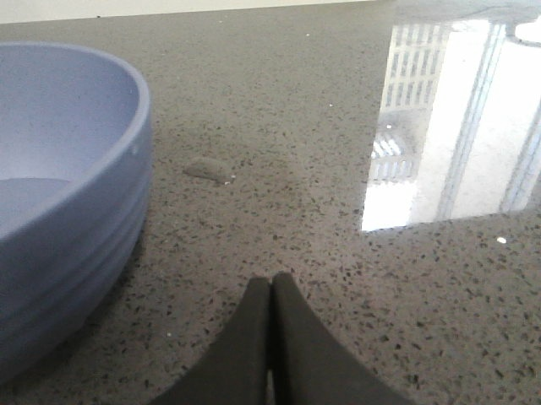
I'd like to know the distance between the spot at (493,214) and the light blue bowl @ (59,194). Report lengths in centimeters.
18.1

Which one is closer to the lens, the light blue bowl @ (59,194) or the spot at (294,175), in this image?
light blue bowl @ (59,194)

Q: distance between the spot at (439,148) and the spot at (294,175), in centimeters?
9.1

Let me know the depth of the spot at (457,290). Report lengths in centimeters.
15.9

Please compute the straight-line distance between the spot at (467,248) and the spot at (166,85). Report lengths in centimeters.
24.7

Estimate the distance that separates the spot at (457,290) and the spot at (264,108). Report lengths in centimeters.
18.0

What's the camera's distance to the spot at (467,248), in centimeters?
17.7

